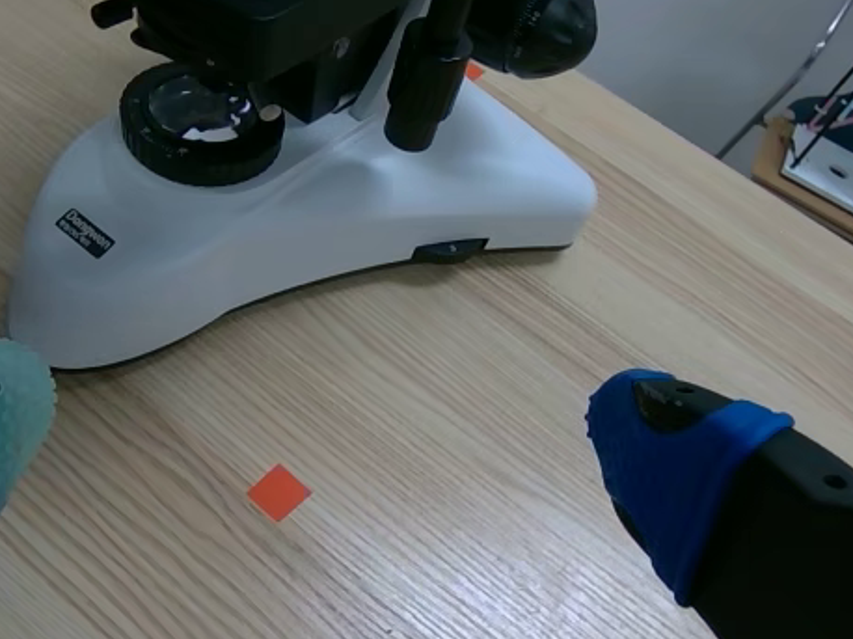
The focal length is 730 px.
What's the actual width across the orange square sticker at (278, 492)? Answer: Approximately 0.019m.
